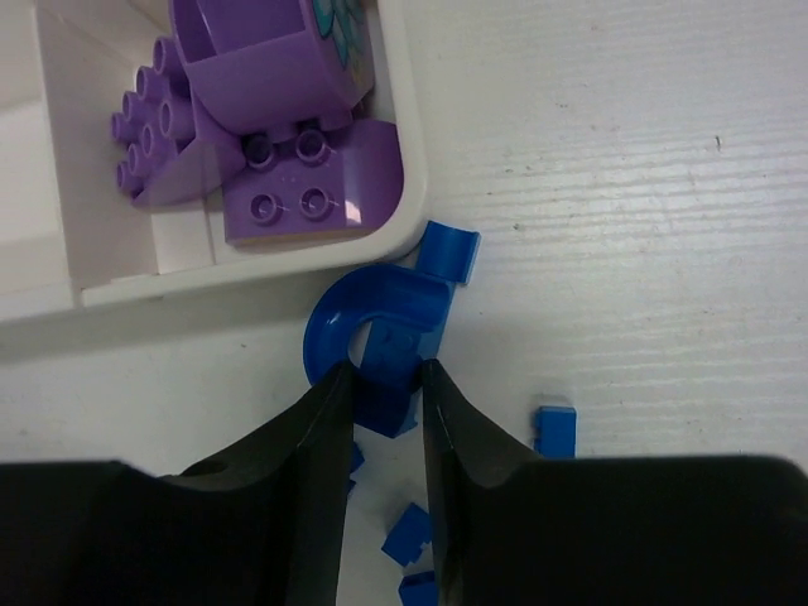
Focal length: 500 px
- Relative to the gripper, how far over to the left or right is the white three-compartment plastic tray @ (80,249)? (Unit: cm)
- Something like 9.0 cm left.
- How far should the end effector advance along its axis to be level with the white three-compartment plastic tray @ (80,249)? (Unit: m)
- Roughly 0.024 m ahead of the tips.
